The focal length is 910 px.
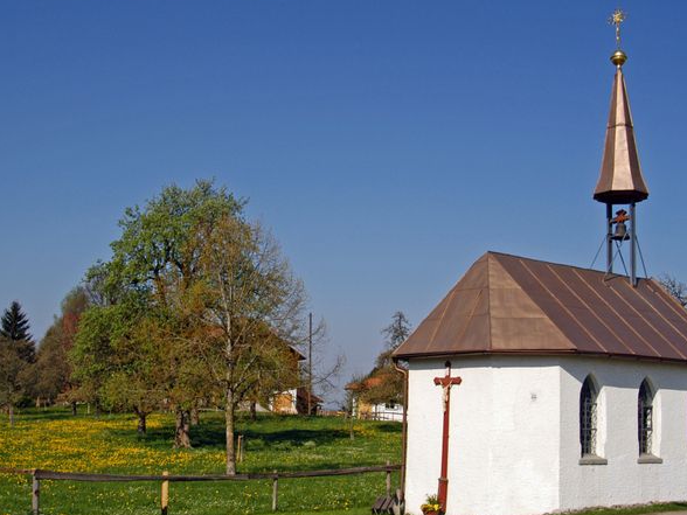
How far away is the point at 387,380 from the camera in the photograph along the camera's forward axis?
190ft

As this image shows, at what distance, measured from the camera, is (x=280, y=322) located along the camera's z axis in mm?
32412

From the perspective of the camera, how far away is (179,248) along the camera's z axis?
43.3m

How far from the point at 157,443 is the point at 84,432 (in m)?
7.37

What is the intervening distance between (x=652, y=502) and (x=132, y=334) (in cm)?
2761

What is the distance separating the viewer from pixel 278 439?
1886 inches

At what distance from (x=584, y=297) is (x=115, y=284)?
87.7 feet

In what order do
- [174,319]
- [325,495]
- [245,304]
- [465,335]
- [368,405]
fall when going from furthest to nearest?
1. [368,405]
2. [174,319]
3. [245,304]
4. [325,495]
5. [465,335]

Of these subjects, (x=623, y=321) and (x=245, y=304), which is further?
(x=245, y=304)

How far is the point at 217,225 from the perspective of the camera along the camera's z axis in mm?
33552

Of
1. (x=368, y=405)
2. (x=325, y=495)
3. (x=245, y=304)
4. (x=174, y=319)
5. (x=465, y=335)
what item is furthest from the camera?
(x=368, y=405)

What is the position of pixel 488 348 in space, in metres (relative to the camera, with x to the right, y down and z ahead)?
(3.16, 1.98, 19.70)

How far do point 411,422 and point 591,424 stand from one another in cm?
415

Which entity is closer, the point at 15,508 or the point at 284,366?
the point at 15,508

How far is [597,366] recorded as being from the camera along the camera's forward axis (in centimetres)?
2075

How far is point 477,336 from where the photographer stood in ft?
66.4

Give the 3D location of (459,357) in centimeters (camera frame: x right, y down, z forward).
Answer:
(262, 227, 2050)

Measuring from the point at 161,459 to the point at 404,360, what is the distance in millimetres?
17055

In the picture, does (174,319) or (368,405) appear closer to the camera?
(174,319)

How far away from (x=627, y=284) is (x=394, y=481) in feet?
30.3

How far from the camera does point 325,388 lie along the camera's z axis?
36417mm

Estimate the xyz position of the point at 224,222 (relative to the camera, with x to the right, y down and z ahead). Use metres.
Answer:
(-4.25, -1.25, 32.74)

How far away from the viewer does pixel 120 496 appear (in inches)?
959
